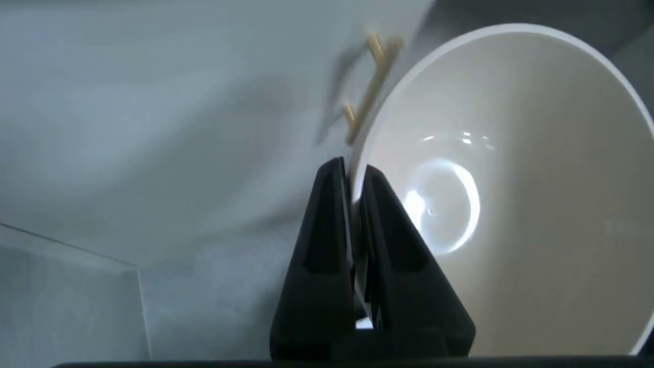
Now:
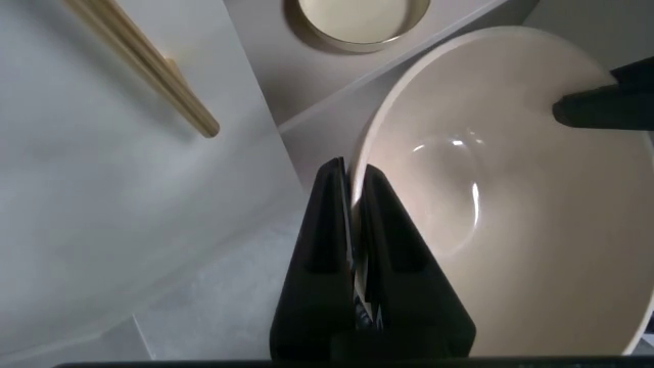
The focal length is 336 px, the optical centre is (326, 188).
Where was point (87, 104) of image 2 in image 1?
[308, 115]
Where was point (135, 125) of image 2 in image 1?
[309, 129]
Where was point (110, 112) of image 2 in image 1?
[309, 121]
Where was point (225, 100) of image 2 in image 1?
[346, 130]
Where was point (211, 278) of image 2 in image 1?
[214, 257]
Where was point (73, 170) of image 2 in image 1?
[268, 142]
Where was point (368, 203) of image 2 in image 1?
on the gripper
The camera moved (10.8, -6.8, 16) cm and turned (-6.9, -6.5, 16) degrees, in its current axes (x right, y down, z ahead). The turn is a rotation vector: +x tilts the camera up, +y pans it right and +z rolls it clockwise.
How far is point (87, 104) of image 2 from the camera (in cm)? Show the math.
In image 1: (308, 115)
Lens distortion: small
Without the rotation = (308, 115) rotated by (6.9, 6.5, -16) degrees = (320, 75)
Parallax in x = 320 − 87 = 233 px
Pixels from centre = 320 − 326 = -6 px
Depth = (focal length × move right − pixels from centre × move ahead) / parallax = (336 × 10.8 − (-6) × 16) / 233 = (3628.8 − (-96)) / 233 = 3724.8 / 233 = 16.0 cm
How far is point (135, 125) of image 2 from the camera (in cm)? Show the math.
In image 1: (309, 129)
Lens distortion: small
Without the rotation = (309, 129) rotated by (6.9, 6.5, -16) degrees = (325, 89)
Parallax in x = 325 − 135 = 190 px
Pixels from centre = 325 − 326 = -1 px
Depth = (focal length × move right − pixels from centre × move ahead) / parallax = (336 × 10.8 − (-1) × 16) / 190 = (3628.8 − (-16)) / 190 = 3644.8 / 190 = 19.2 cm
